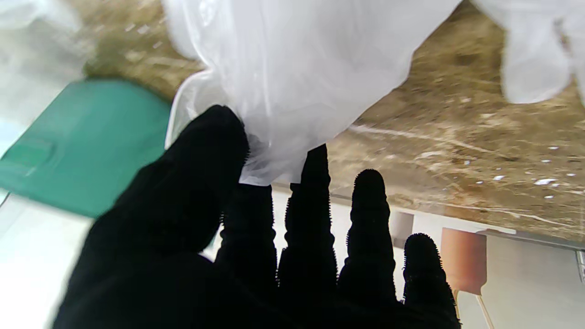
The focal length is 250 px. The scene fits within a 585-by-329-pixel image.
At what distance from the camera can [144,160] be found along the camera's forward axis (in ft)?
0.88

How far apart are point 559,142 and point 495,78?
0.292ft

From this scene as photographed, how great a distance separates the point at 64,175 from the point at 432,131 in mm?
323

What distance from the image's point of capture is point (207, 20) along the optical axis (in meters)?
0.15

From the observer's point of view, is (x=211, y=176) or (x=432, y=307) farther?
(x=432, y=307)

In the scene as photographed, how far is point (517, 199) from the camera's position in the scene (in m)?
0.28

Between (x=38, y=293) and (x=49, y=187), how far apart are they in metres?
0.71

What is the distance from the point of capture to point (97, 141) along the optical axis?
23.8 centimetres

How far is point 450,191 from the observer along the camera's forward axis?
313mm

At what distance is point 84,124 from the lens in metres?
0.24

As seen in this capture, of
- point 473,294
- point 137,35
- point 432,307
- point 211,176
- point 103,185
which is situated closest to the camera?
point 211,176

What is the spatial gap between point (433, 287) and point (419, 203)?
29.8cm

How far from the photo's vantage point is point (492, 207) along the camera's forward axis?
324 millimetres

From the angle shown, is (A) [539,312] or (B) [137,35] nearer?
(B) [137,35]

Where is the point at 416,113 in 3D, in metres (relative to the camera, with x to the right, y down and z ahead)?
(0.095, -0.043, 0.196)

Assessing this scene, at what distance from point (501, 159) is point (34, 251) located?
109.0 cm

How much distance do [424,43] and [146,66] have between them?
0.789ft

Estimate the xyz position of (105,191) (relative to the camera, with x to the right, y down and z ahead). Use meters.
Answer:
(-0.183, 0.022, 0.237)

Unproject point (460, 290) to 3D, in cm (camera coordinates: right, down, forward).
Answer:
(27.3, 20.4, 41.2)

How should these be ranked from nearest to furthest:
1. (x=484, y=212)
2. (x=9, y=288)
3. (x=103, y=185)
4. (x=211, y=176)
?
1. (x=211, y=176)
2. (x=103, y=185)
3. (x=484, y=212)
4. (x=9, y=288)

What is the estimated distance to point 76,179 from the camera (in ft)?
0.73

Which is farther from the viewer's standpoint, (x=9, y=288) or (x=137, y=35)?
(x=9, y=288)

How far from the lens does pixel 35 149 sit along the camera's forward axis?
236 mm
